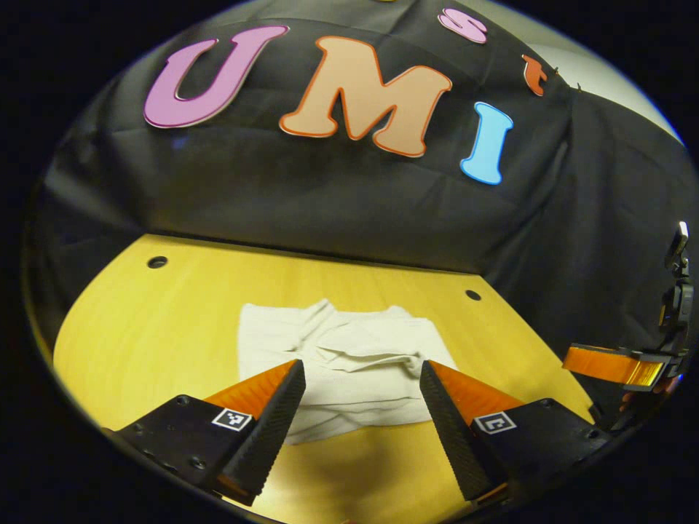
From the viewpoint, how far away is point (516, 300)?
0.683m

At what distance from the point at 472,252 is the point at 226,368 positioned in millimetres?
671

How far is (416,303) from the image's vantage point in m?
0.491

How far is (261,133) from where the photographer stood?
14.07 inches

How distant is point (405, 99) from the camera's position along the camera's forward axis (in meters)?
0.352

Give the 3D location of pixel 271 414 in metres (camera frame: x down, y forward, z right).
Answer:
(0.076, 0.079, -0.036)

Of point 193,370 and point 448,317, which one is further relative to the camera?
point 448,317

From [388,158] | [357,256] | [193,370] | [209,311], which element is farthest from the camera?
[357,256]

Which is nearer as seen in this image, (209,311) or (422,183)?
(209,311)

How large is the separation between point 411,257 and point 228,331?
469 millimetres

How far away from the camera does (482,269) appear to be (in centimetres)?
66.4

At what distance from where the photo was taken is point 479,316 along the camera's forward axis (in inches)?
19.33

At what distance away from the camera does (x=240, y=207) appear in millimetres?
444

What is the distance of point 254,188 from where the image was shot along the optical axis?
427 mm

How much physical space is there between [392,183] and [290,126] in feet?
0.830

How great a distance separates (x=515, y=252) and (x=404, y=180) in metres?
0.492

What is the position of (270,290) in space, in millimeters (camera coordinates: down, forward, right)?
(61, 425, -152)

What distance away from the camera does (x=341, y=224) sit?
51.1 cm

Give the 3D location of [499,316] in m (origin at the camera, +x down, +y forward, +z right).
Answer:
(0.163, 0.508, 0.392)

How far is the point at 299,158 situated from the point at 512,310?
71.4 centimetres

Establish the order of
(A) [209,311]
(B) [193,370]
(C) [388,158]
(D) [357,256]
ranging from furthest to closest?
(D) [357,256]
(C) [388,158]
(A) [209,311]
(B) [193,370]

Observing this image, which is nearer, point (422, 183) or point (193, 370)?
point (193, 370)

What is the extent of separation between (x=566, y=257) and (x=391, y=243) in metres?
0.608
